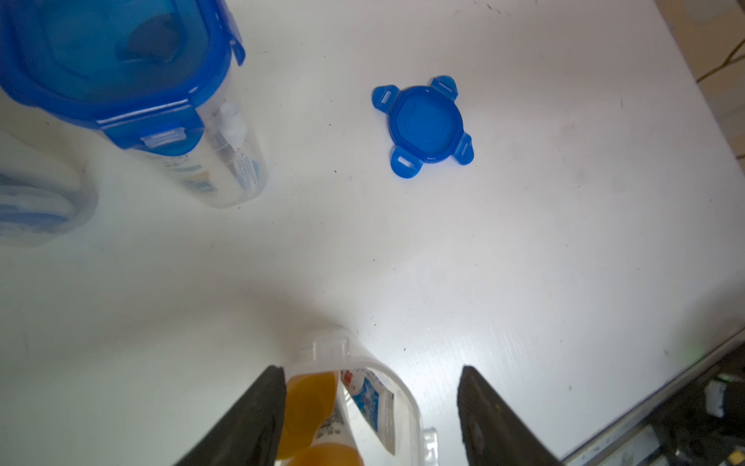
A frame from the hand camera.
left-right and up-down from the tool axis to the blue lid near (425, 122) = 6.0 centimetres to the right; 6.0 centimetres up
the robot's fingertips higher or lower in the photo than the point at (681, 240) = lower
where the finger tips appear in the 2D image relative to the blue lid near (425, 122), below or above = below
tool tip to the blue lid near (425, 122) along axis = 24.3 centimetres
